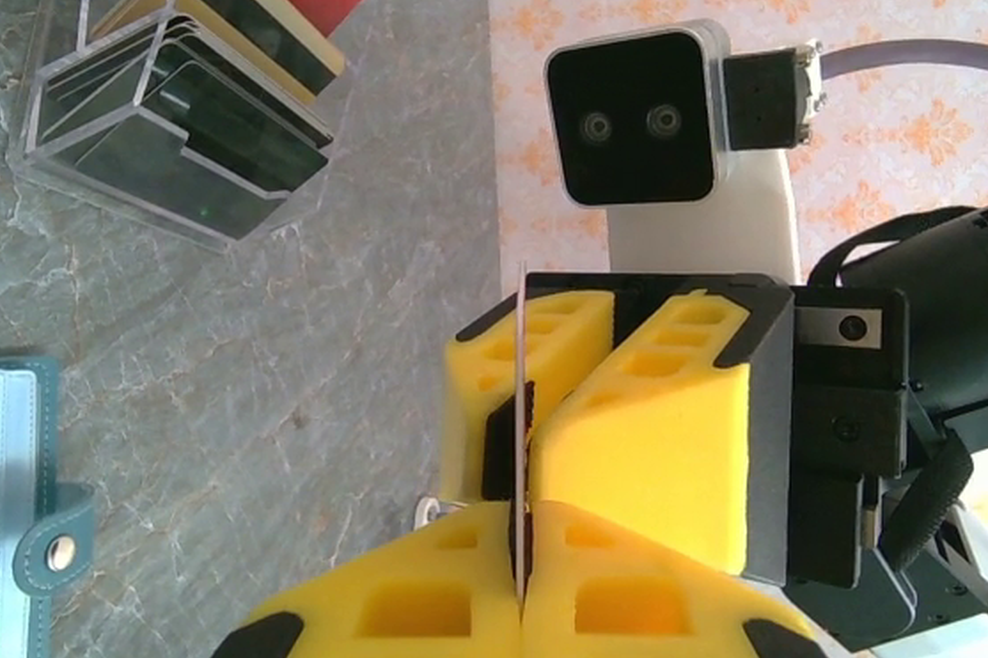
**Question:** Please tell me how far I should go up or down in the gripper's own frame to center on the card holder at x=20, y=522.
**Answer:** 3.4 inches down

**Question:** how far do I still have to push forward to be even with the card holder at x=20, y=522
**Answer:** 3.4 inches

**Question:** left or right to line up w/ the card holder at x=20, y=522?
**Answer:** Left

